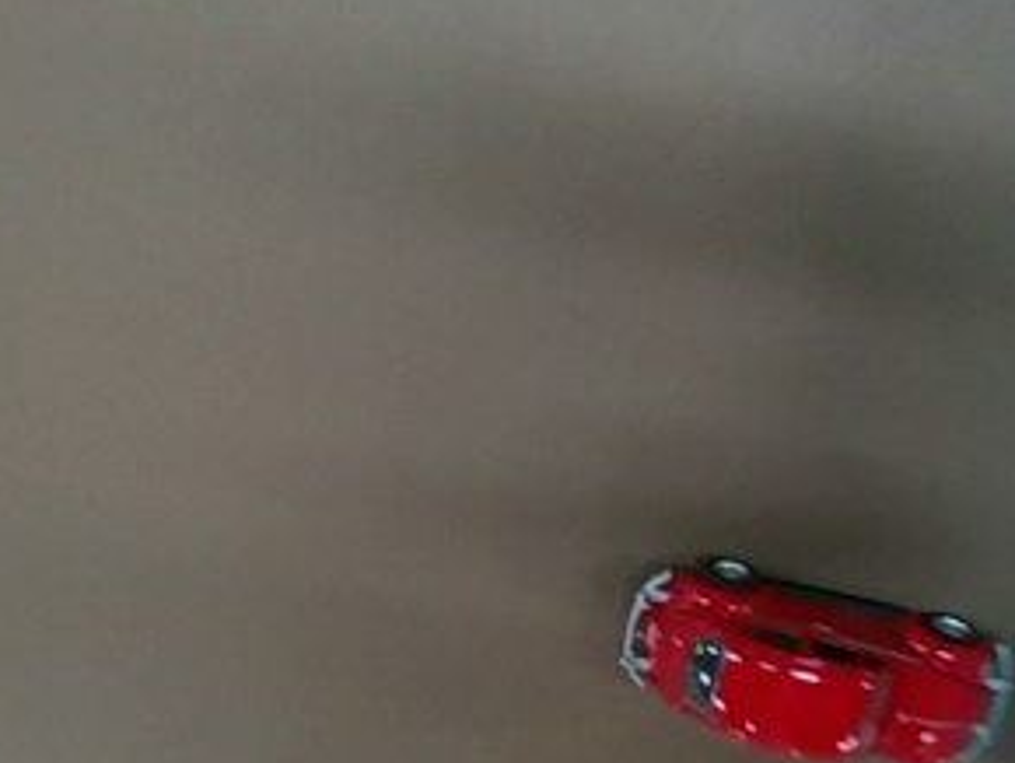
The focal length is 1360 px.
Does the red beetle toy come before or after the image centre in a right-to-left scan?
before

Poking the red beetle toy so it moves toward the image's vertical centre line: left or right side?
right

